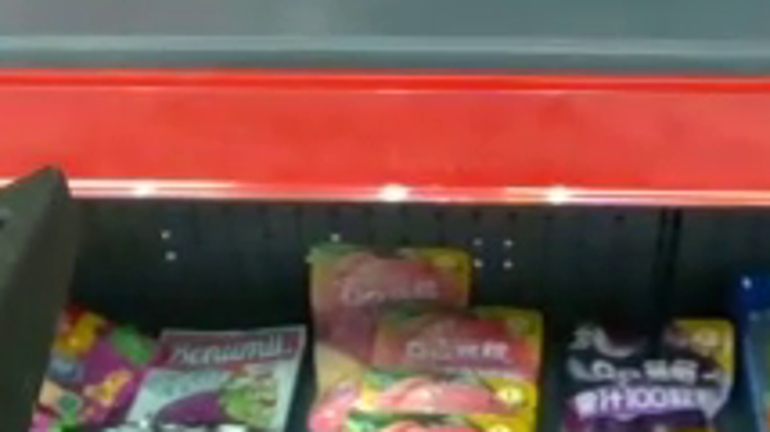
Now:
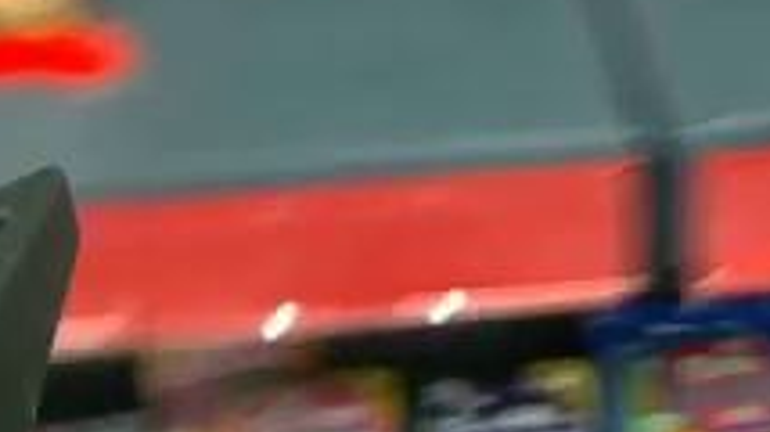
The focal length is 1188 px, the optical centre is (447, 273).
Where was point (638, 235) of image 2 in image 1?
out of view
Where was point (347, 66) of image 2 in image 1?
out of view
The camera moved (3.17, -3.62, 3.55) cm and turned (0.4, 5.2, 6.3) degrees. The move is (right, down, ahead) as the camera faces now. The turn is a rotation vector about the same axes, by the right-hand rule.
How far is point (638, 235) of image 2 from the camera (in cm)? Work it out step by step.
Same point in image 1: out of view, so can't triangulate
Depth ≈ 33.8 cm
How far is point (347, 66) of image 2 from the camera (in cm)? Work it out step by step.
Same point in image 1: out of view, so can't triangulate
Depth ≈ 36.6 cm
